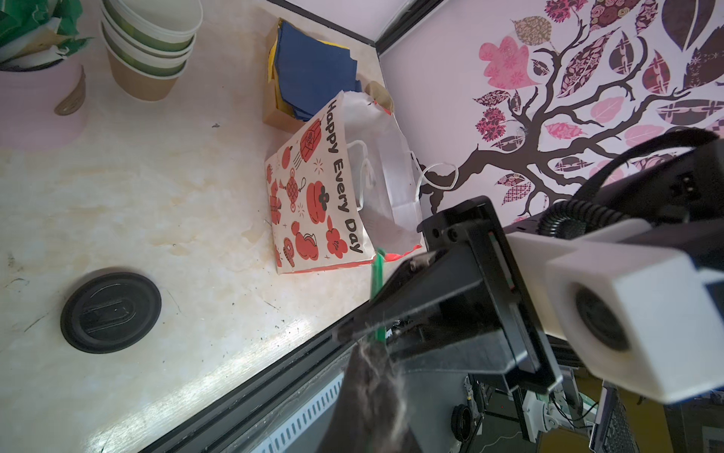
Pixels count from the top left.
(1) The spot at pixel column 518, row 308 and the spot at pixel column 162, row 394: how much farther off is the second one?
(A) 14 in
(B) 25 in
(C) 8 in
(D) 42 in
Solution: (C)
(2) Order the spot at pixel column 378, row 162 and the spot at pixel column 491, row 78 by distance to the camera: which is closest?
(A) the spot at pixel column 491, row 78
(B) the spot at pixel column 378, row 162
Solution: (B)
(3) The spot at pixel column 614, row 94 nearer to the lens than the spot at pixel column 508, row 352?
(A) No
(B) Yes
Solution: (A)
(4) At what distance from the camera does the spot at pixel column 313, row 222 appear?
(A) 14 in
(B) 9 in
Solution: (A)
